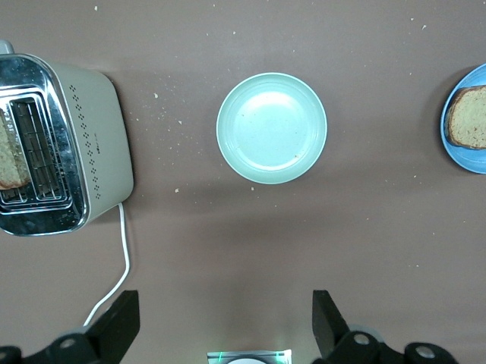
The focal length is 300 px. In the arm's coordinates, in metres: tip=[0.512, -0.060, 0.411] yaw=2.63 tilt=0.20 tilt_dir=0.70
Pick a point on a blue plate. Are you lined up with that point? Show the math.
Blue plate: at (272, 123)
Where the gripper would land: (254, 159)
Error right in the image: about 0.034 m
Error up in the image: about 0.067 m
Image right, in the arm's axes = (cos(yaw), sin(yaw)) = (cos(2.63), sin(2.63)) = (-0.872, 0.490)
Image up, in the arm's axes = (-sin(yaw), cos(yaw)) = (-0.490, -0.872)
Move = error right * image right + error up * image up = 0.034 * (-0.872, 0.490) + 0.067 * (-0.490, -0.872) = (-0.062, -0.042) m
Target = tip + move = (0.512, -0.060) + (-0.062, -0.042) = (0.450, -0.102) m
Length of the move = sqrt((-0.062)^2 + (-0.042)^2) = 0.075 m
Lined up (within 0.02 m)? 0.075 >= 0.02, so no
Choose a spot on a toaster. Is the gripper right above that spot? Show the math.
Toaster: at (61, 113)
Where the gripper would land: (254, 159)
Error right in the image: about -0.245 m
Error up in the image: about 0.097 m
Image right, in the arm's axes = (cos(yaw), sin(yaw)) = (cos(2.63), sin(2.63)) = (-0.872, 0.490)
Image up, in the arm's axes = (-sin(yaw), cos(yaw)) = (-0.490, -0.872)
Move = error right * image right + error up * image up = -0.245 * (-0.872, 0.490) + 0.097 * (-0.490, -0.872) = (0.166, -0.205) m
Target = tip + move = (0.512, -0.060) + (0.166, -0.205) = (0.678, -0.265) m
Length of the move = sqrt(0.166^2 + (-0.205)^2) = 0.264 m
Lined up (within 0.02 m)? 0.264 >= 0.02, so no
